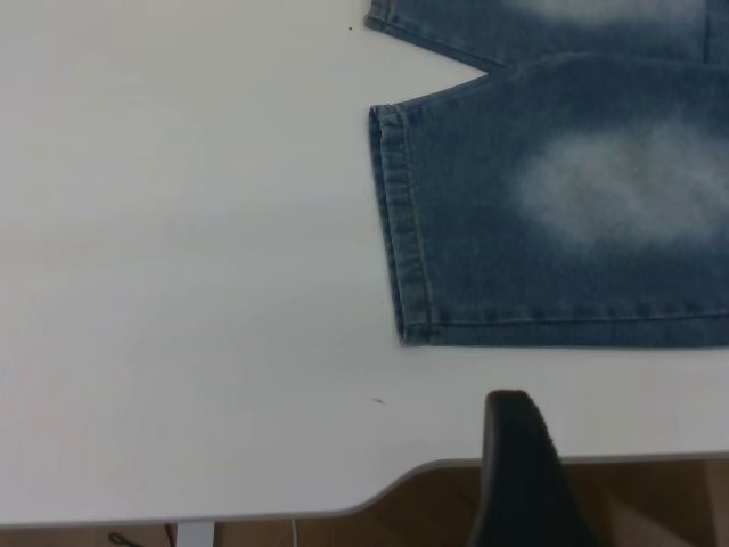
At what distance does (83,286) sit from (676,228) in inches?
14.72

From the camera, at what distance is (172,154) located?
1.595 ft

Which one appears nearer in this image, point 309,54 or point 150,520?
point 150,520

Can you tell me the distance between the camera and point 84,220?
462 millimetres

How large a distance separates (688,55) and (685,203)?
12.6 cm

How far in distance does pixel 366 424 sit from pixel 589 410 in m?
0.13

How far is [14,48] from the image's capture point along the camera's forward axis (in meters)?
0.52

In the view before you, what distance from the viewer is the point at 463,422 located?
39.8 centimetres

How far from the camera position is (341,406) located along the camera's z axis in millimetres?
402

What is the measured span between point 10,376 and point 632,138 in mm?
417

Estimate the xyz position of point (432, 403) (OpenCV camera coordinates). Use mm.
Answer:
(34, 71, 403)

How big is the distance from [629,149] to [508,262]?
0.12m

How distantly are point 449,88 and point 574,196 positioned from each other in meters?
0.12

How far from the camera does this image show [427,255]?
441mm

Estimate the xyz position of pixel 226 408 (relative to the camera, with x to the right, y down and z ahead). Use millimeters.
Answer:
(-84, 73, 401)

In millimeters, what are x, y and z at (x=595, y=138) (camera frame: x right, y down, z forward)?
(149, -96, 471)

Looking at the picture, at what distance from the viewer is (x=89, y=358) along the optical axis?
416 mm

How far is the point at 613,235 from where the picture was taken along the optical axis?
1.453 feet

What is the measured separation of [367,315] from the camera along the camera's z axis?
43.0cm
